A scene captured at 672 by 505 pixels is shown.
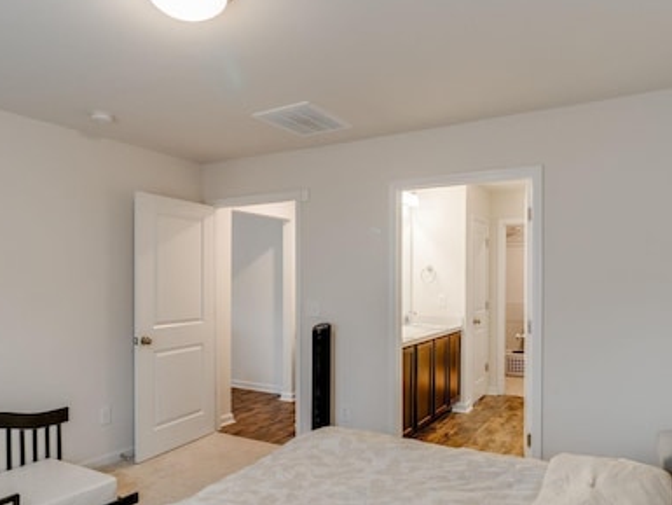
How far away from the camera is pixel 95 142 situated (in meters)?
3.81

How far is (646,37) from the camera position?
7.97 ft

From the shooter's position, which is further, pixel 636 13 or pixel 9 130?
pixel 9 130

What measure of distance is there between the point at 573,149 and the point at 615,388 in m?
1.47

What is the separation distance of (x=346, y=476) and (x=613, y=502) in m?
0.93

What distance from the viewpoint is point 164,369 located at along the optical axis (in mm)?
4032

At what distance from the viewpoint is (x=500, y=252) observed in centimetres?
655

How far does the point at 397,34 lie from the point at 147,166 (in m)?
2.63

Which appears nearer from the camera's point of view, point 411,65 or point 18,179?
point 411,65

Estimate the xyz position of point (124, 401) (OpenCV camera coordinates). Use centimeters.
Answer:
(-168, 118, 393)

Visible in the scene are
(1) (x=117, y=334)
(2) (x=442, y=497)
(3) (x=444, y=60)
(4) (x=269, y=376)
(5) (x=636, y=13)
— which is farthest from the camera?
(4) (x=269, y=376)

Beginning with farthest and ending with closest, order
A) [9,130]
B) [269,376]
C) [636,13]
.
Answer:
[269,376] → [9,130] → [636,13]

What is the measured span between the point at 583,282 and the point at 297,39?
2206mm

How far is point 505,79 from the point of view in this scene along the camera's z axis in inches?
113

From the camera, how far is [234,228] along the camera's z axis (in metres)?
6.53

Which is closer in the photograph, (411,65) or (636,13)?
(636,13)

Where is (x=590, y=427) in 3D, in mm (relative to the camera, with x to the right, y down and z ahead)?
(1547, 1073, 3154)

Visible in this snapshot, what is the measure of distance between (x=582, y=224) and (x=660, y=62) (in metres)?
0.95

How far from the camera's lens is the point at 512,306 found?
808 cm

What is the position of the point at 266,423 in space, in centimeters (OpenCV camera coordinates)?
(-69, 167, 487)

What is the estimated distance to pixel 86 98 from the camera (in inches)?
119

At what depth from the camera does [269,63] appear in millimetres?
2591

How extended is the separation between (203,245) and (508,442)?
312 cm
